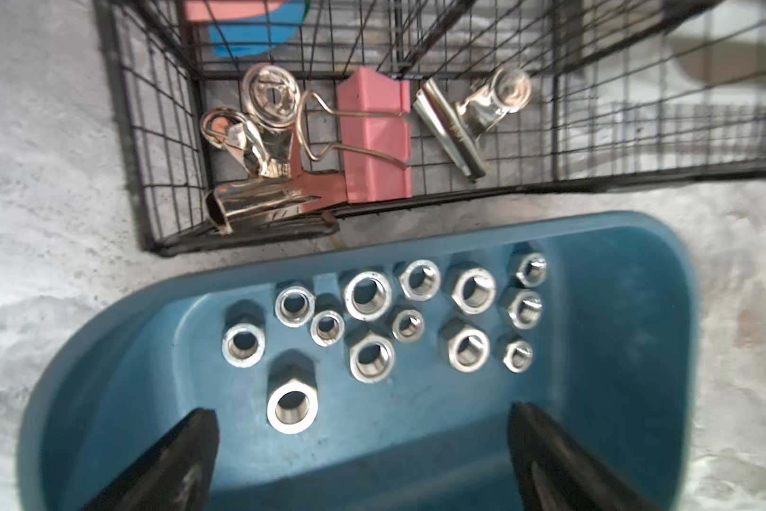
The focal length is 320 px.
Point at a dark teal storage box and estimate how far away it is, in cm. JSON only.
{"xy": [404, 445], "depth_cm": 18.1}
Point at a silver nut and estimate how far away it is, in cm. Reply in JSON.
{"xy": [373, 354], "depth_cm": 16.7}
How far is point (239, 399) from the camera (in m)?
0.154
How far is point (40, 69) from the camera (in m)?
0.123
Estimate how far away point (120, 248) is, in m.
0.137
